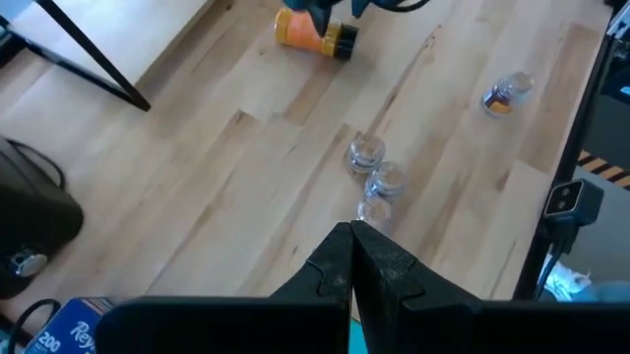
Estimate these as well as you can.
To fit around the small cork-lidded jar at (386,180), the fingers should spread 3.9 cm.
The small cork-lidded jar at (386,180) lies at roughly 34.7 cm from the camera.
